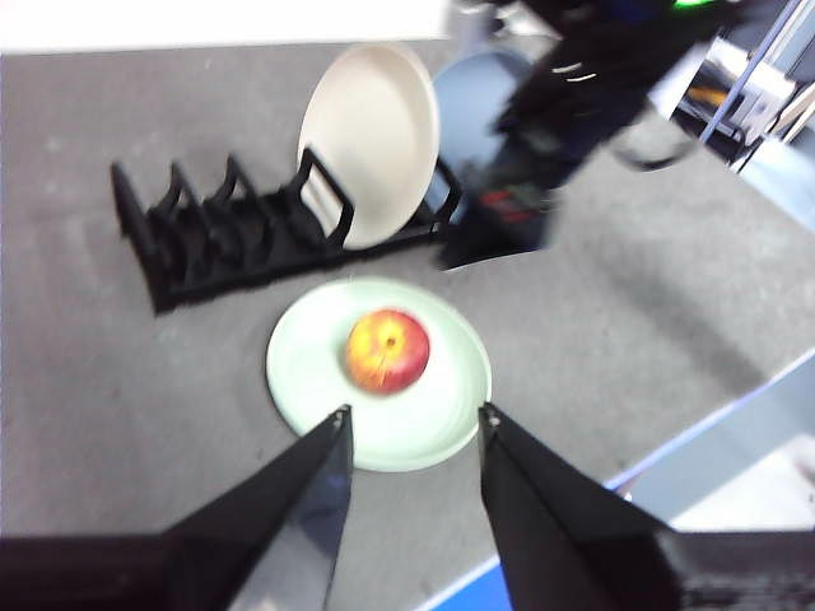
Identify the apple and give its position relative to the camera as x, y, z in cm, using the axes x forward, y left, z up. 47.4, 2.3, -3.7
